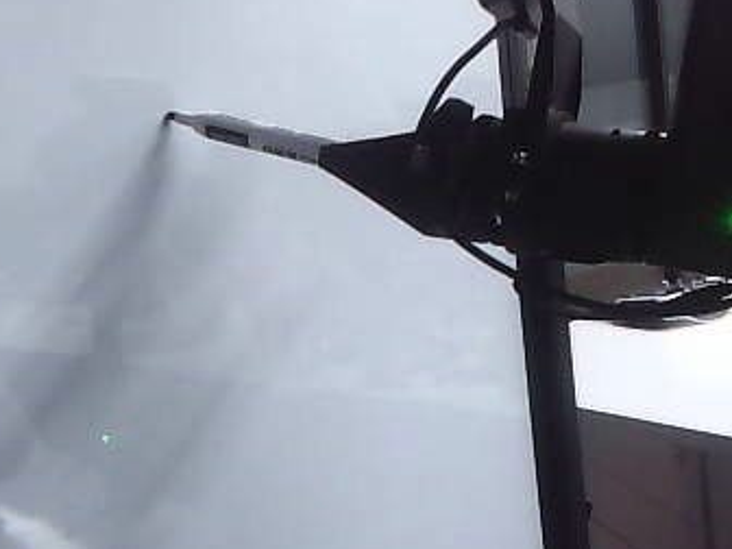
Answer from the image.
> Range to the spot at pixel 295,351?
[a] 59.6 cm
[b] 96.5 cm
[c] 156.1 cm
a
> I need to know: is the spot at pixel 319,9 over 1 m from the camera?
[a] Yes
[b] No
b
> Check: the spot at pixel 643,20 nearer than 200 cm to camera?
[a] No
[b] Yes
a
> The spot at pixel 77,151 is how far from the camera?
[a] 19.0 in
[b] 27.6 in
a
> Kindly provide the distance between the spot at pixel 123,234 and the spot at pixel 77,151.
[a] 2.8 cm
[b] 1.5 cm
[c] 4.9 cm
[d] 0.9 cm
c
